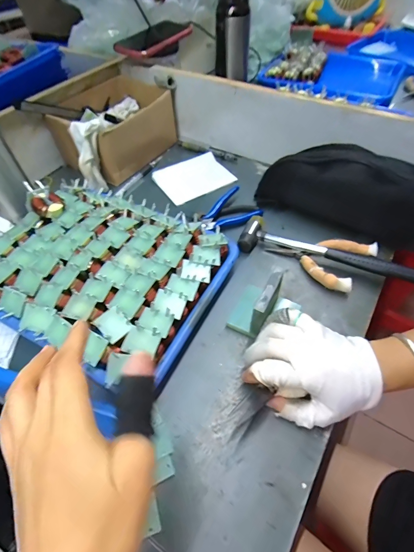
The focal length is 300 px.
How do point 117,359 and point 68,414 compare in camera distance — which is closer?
point 68,414

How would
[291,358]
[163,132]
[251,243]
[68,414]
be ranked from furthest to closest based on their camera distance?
[163,132], [251,243], [291,358], [68,414]

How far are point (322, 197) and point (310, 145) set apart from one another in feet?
0.437

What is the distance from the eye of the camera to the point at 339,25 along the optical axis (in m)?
1.180

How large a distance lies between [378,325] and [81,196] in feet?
3.225

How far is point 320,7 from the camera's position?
3.798ft

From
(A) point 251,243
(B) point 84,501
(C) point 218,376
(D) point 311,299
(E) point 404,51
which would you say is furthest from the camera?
(E) point 404,51

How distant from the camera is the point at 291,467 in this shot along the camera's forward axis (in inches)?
11.16

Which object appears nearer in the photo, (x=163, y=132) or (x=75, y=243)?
(x=75, y=243)

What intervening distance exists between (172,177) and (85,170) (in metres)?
0.156

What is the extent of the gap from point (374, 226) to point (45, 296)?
44.9 cm

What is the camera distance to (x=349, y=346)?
1.028ft

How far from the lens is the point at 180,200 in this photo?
23.33 inches

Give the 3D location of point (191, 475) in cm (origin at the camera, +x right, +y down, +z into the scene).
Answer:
(-1.4, 18.5, 28.2)

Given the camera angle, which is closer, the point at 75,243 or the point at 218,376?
the point at 218,376

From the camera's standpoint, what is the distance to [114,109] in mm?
594

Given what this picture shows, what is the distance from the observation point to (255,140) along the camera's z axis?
586mm

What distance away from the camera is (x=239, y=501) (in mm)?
270

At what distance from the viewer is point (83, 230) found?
1.411 feet

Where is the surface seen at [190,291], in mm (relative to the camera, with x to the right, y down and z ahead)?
(-19, 18, 362)

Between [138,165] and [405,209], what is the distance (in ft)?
1.501

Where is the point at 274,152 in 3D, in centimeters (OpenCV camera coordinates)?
(13.0, -23.7, 58.4)
